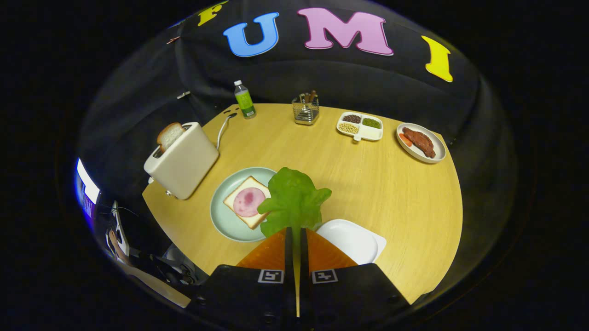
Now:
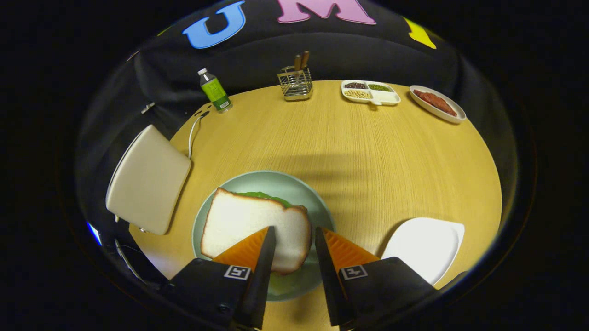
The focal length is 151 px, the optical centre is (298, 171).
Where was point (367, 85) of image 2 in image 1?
[362, 119]
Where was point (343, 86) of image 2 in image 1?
[342, 118]
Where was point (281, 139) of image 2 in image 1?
[282, 153]
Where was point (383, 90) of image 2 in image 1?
[372, 126]
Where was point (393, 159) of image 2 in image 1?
[347, 181]
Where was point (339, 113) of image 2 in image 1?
[327, 141]
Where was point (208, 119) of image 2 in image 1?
[235, 120]
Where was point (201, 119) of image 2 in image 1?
[229, 119]
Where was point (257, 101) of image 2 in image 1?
[276, 116]
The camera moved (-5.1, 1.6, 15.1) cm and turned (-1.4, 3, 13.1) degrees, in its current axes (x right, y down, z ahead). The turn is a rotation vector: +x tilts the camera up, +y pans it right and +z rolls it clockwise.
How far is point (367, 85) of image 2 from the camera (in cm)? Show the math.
Match in image 1: (362, 119)
Lens distortion: too large to triangulate
Estimated depth ~ 32.8 cm
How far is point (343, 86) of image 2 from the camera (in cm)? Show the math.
Match in image 1: (342, 118)
Lens distortion: too large to triangulate
Estimated depth ~ 34.7 cm
